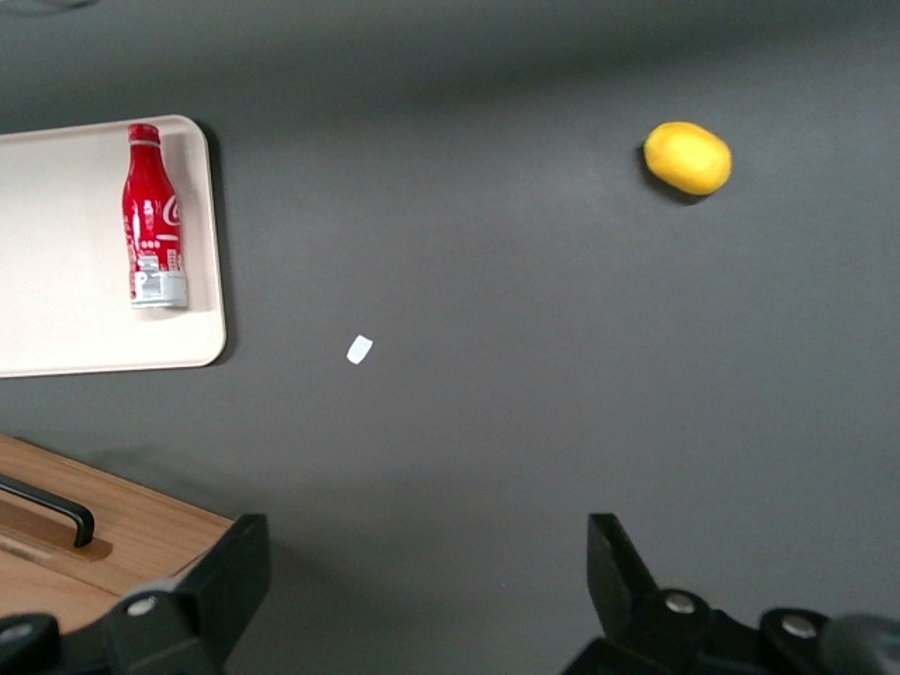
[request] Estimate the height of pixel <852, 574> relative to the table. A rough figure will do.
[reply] It's 0 cm up.
